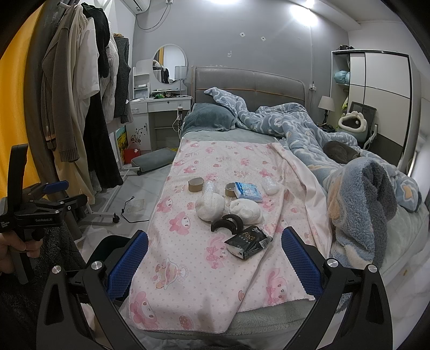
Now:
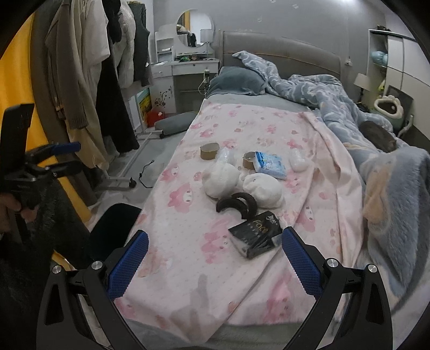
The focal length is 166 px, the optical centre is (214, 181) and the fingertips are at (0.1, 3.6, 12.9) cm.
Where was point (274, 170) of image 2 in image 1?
[252, 195]
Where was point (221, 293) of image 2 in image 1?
[230, 286]
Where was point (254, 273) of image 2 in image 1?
[252, 268]
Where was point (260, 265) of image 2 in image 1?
[255, 262]
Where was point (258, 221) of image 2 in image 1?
[246, 233]
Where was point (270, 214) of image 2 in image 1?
[254, 227]
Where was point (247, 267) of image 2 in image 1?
[245, 265]
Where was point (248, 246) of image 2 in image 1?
[243, 250]
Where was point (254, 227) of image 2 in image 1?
[244, 237]
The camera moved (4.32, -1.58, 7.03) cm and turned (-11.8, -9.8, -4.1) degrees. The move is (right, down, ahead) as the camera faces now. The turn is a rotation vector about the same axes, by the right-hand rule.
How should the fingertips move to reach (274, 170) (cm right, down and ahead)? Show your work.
Match in image 1: (252, 195)
Lens distortion: too large to triangulate
Depth by eye ≈ 32.4 cm
Right of the camera ≈ 12.4 cm
Down from the camera ≈ -2.3 cm
From the fingertips = (right, down, depth) − fingertips = (12.4, -2.3, 32.4) − (0.1, 3.6, 12.9) = (12.3, -5.9, 19.5) cm
If I closed now, would that point be between the fingertips? no
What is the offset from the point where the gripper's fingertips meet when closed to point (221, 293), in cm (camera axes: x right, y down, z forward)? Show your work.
Match in image 1: (230, 286)
Lens distortion: noticeable, but triangulation still works here
With the camera's turn undone = (230, 286) rotated by (11.8, 9.8, 4.1) degrees = (250, 247)
Shift in y = 247 − 293 = -46 px
Pixels from centre = 247 − 181 = 66 px
Depth = (focal length × move down − pixels from centre × move ahead) ÷ shift = (166 × (-1.58) − 66 × 7.03) ÷ (-46) = (-262.28 − 463.98) ÷ (-46) = -726.26 ÷ (-46) = 15.8 cm
Right of the camera ≈ 0.8 cm
Down from the camera ≈ 12.7 cm
From the fingertips = (right, down, depth) − fingertips = (0.8, 12.7, 15.8) − (0.1, 3.6, 12.9) = (0.7, 9.1, 2.9) cm
If I closed now, would that point be between the fingertips? no
